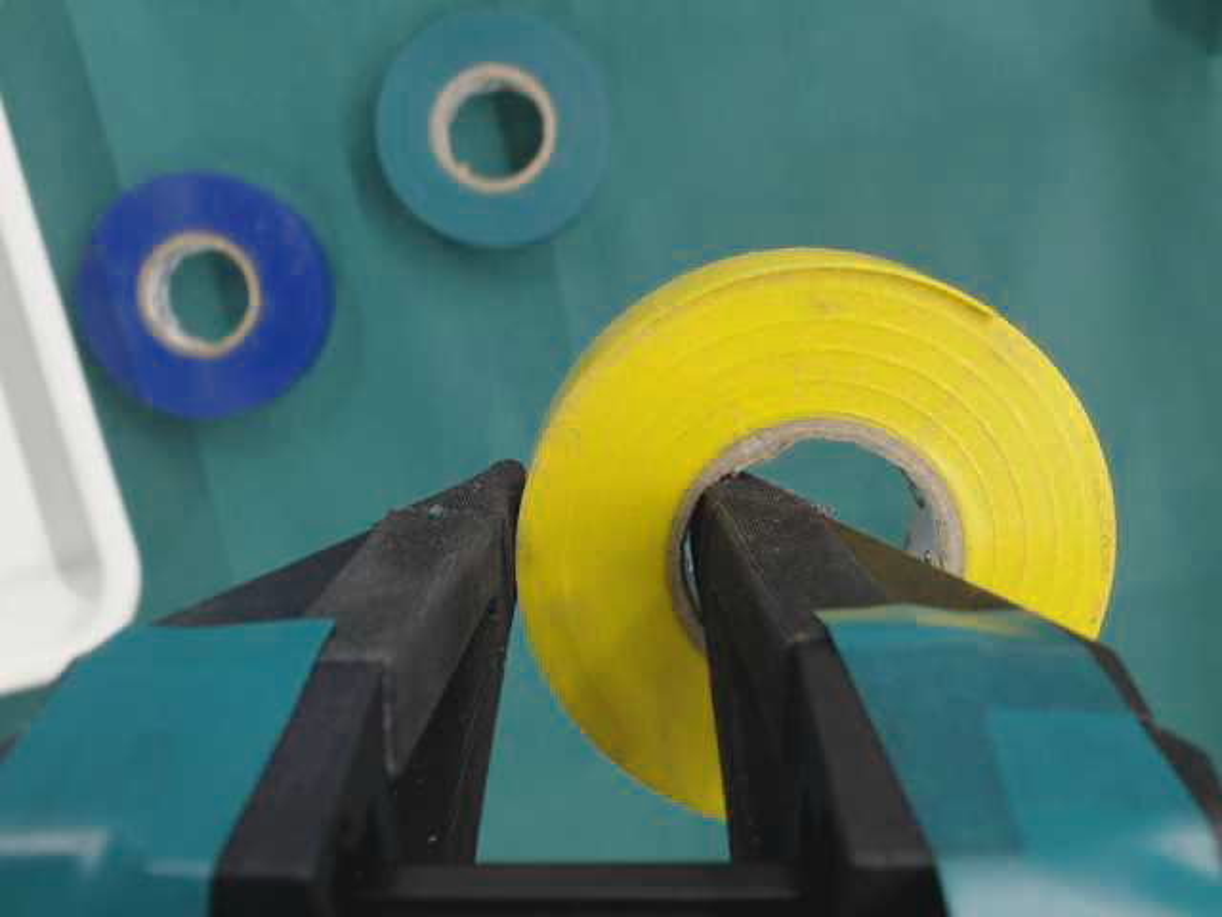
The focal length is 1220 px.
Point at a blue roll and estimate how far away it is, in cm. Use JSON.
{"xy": [184, 214], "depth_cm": 36.9}
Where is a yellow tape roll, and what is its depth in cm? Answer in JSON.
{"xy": [757, 352], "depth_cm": 14.0}
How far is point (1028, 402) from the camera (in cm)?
13.9
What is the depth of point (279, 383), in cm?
37.4
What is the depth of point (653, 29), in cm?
38.2
